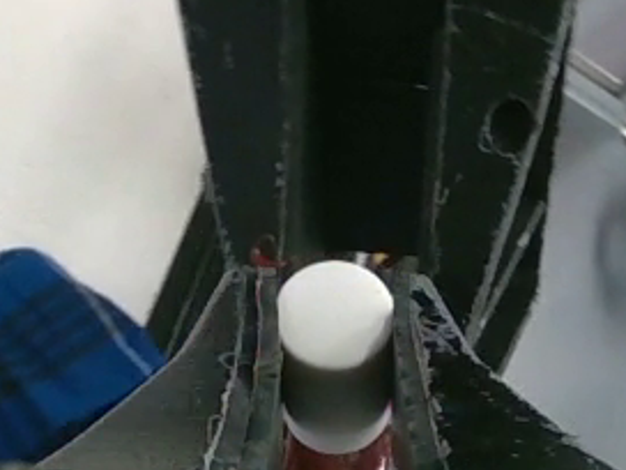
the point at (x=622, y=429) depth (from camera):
65.7 cm
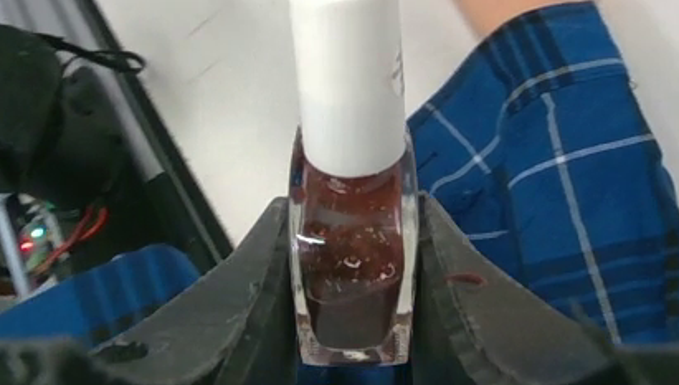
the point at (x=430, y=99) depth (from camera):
39.7 cm
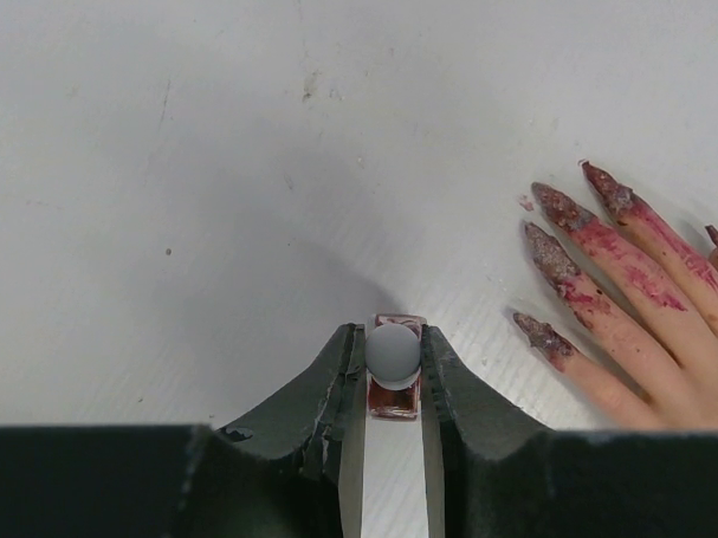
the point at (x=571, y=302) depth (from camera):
19.5 cm
